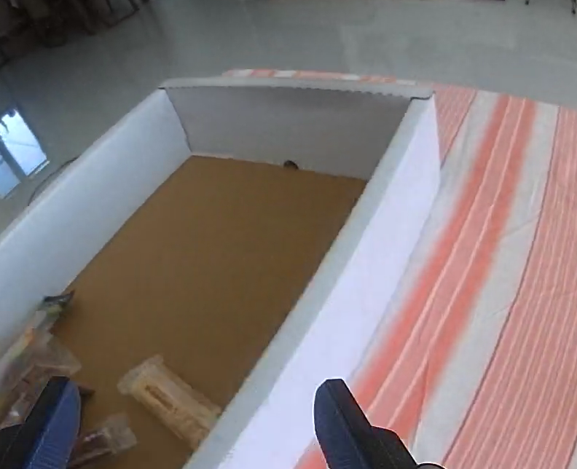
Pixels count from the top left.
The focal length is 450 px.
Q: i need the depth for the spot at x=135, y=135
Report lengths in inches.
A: 18.8 inches
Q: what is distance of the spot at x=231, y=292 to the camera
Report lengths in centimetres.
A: 37.8 centimetres
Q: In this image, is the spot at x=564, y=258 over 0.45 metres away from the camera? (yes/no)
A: no
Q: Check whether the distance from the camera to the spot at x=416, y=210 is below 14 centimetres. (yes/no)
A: no
